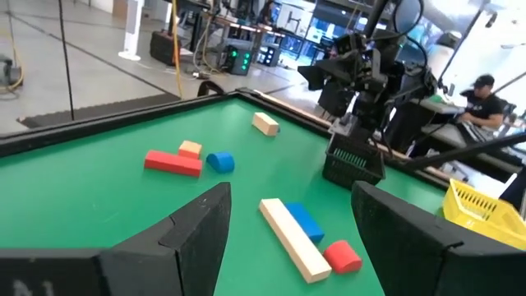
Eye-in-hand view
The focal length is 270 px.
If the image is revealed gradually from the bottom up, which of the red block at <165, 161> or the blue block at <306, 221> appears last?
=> the red block
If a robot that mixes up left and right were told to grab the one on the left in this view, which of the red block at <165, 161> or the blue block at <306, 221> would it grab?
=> the blue block
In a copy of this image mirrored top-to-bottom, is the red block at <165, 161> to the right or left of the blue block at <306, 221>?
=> left
